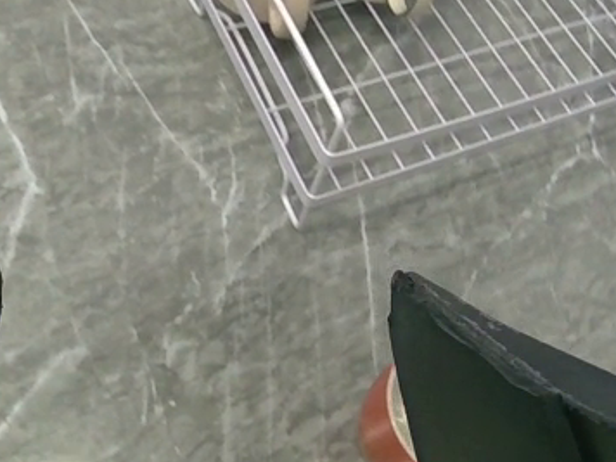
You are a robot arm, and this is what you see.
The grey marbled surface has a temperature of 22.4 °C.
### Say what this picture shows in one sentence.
A silvery wire rack stands on a grey marbled surface, with a dark gripper finger partly covering a reddish round object near the bottom.

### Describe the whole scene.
A grey surface with pale marble-like veins fills most of the view. A silvery wire rack stands at the top, with some beige objects partly visible in it at the upper edge. At the lower right, a dark gripper finger partly hides a reddish round object.

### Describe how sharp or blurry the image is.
The image is somewhat soft and slightly blurry, with fine detail lost.

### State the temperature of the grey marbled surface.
The grey marbled surface is at 22.4 °C.

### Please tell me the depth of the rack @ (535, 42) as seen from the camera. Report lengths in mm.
654

